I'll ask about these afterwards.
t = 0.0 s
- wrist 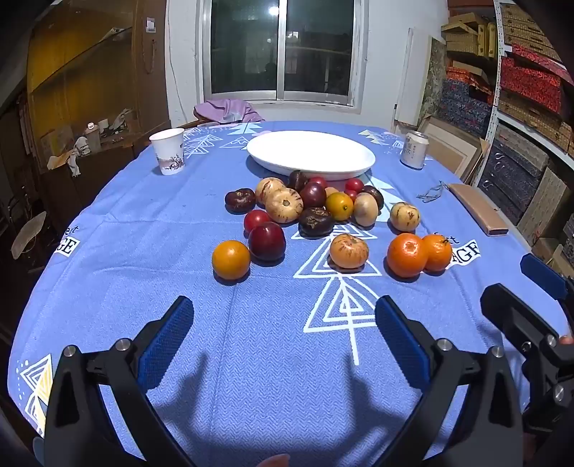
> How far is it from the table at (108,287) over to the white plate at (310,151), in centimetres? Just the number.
45.5
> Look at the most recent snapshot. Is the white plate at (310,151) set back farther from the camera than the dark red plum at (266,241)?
Yes
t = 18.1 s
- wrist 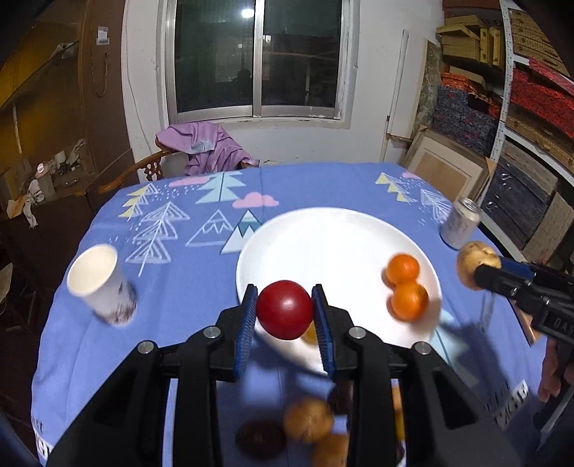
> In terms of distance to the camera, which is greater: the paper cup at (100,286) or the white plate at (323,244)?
white plate
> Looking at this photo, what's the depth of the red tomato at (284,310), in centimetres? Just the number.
10.5
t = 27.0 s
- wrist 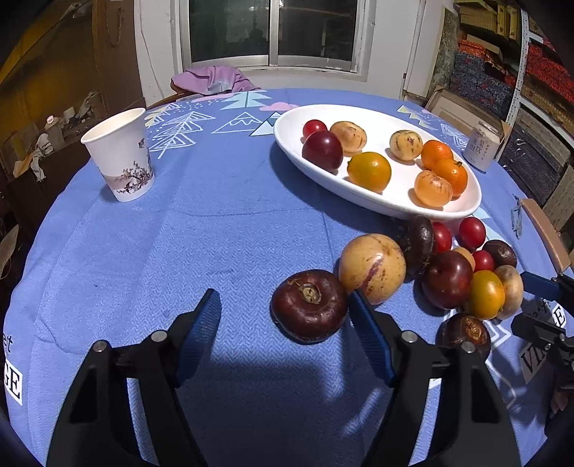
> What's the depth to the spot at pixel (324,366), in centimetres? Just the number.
10.4
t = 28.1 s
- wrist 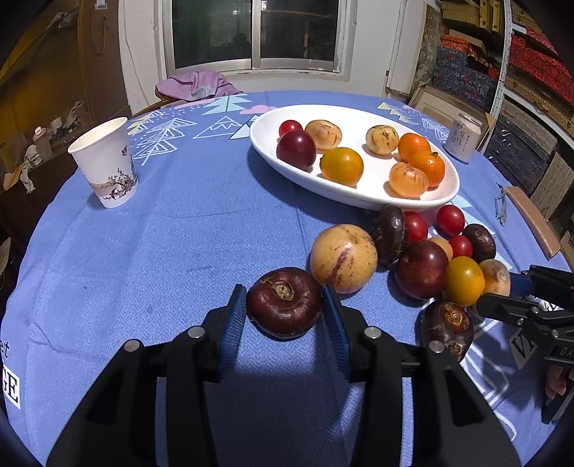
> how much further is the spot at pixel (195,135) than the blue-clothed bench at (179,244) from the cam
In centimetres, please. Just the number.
14.1
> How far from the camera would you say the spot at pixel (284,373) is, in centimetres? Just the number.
10.4
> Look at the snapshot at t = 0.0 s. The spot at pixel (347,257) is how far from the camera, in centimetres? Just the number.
20.7
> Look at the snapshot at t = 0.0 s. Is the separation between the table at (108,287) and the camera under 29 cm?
Yes
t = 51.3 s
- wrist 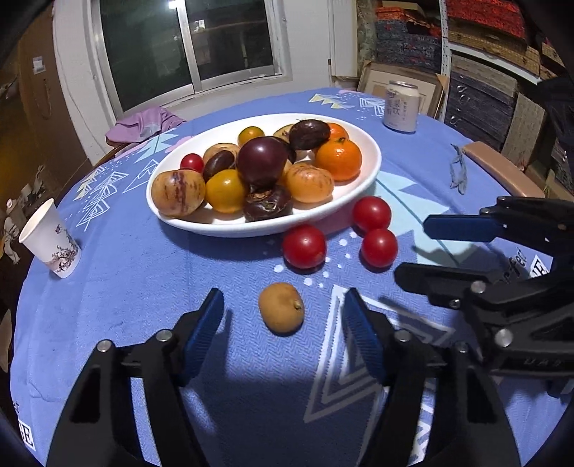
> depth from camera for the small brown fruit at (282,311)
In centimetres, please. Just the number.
11.0
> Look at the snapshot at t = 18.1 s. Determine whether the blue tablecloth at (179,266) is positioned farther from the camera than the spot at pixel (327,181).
No
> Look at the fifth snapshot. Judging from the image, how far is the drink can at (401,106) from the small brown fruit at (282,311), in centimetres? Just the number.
36.5
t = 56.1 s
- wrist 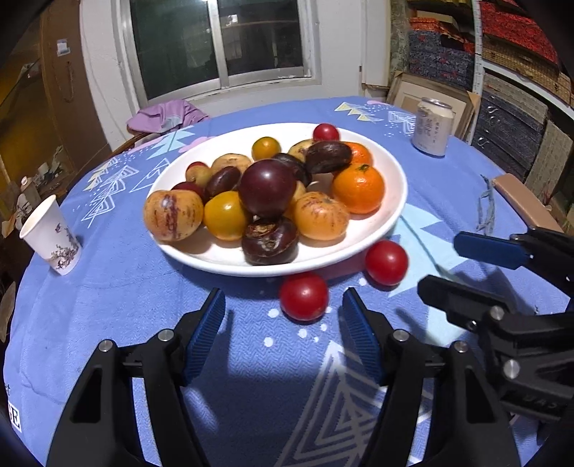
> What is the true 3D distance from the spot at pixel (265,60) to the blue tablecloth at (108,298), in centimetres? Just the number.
145.9
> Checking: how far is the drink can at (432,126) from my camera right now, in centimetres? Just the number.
24.6
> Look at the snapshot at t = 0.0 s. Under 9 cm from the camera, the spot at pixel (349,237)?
No
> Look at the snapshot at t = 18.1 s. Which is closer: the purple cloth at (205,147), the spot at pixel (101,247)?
spot at pixel (101,247)
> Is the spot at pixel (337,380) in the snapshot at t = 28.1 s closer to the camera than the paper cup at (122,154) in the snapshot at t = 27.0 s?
Yes
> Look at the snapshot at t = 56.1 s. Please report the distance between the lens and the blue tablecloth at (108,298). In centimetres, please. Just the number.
14.9
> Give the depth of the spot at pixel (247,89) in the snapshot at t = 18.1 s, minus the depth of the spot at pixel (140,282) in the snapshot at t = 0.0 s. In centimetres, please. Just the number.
92.8
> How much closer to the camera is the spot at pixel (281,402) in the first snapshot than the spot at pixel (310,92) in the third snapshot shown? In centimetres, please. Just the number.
31.9
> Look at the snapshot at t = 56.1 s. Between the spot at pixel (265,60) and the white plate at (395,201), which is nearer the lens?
white plate at (395,201)
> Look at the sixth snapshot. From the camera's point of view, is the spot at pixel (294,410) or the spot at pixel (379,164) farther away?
spot at pixel (379,164)
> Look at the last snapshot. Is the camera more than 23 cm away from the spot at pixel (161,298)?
No
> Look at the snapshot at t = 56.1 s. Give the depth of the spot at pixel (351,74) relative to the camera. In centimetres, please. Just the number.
109.4
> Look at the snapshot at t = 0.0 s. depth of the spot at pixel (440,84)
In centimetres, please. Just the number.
107.1
